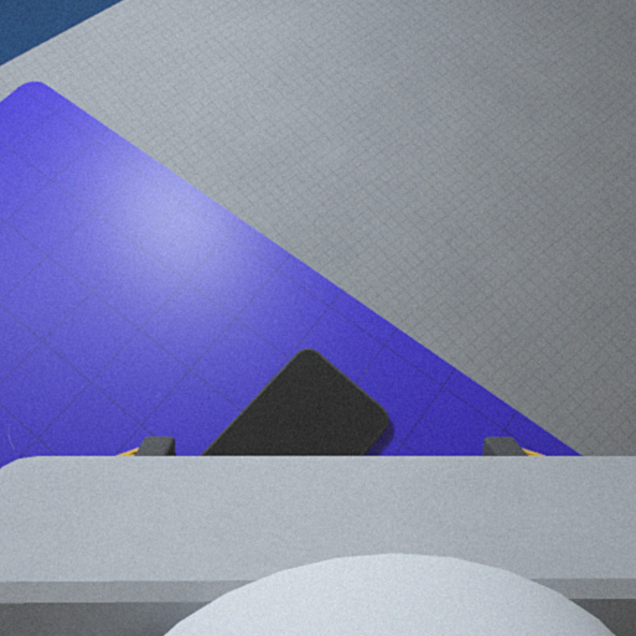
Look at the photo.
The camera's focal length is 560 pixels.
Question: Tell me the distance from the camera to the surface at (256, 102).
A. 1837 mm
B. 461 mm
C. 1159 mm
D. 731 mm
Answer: B. 461 mm

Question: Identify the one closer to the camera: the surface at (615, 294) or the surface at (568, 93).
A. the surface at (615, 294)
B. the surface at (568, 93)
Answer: A. the surface at (615, 294)

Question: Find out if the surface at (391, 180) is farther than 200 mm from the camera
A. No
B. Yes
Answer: B. Yes

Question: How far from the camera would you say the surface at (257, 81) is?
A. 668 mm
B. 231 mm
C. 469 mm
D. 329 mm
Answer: C. 469 mm

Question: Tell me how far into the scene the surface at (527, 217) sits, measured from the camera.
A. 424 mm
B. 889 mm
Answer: A. 424 mm

